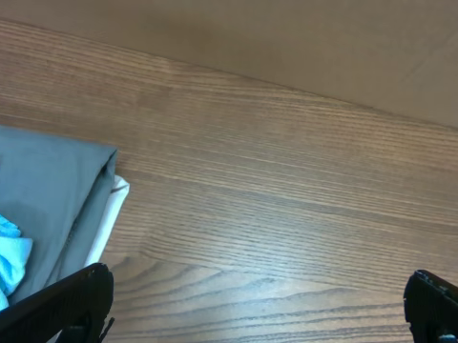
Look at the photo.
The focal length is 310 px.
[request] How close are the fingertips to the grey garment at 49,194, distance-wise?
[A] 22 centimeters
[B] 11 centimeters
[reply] A
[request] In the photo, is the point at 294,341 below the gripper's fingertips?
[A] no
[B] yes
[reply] B
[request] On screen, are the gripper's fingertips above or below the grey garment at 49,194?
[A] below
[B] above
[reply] A
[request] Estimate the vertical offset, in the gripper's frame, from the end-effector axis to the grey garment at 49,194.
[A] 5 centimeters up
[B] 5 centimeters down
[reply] B
